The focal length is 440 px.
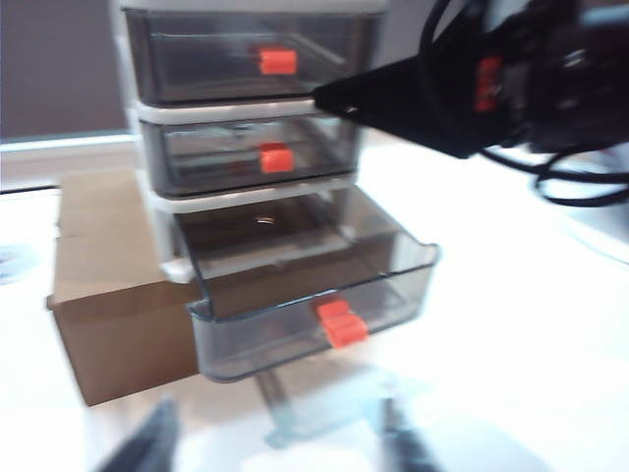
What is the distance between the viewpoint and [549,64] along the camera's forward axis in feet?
0.609

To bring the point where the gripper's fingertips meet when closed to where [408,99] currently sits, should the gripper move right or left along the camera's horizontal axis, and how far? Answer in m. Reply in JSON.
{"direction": "right", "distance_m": 0.051}

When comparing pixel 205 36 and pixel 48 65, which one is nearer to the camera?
pixel 205 36

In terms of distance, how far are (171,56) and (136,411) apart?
0.230 metres

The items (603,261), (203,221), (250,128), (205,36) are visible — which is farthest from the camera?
(603,261)

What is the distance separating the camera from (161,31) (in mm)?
206

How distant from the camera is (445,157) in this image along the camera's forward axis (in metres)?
0.749

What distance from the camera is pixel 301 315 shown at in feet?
0.748

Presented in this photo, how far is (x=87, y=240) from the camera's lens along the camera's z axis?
0.313 meters

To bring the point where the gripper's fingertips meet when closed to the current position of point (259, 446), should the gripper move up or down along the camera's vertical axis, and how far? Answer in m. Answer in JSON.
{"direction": "down", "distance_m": 0.097}

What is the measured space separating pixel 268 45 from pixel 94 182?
9.44 inches

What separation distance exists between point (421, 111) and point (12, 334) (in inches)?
13.93

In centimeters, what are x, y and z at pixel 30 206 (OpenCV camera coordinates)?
(-34.2, -3.5, 52.5)

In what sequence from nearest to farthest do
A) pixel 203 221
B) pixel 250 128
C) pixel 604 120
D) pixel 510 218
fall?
pixel 604 120, pixel 250 128, pixel 203 221, pixel 510 218

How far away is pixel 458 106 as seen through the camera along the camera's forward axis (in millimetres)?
206

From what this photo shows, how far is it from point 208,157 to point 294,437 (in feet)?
0.617

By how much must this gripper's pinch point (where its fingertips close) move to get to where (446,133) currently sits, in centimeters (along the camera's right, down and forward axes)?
(6.8, -8.8, 11.9)

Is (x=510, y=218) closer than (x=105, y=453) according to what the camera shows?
No

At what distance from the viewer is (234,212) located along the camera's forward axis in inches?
11.27

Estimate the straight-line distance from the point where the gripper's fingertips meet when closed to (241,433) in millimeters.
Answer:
226

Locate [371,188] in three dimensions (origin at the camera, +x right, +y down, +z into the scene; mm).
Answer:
(68, -69, 628)

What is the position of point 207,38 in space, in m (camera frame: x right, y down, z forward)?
(-0.055, -0.094, 0.214)

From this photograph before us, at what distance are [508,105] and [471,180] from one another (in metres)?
0.495

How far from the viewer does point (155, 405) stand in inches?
12.21

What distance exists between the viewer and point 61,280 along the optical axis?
0.276 meters

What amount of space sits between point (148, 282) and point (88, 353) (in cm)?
6.0

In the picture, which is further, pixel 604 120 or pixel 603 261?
pixel 603 261
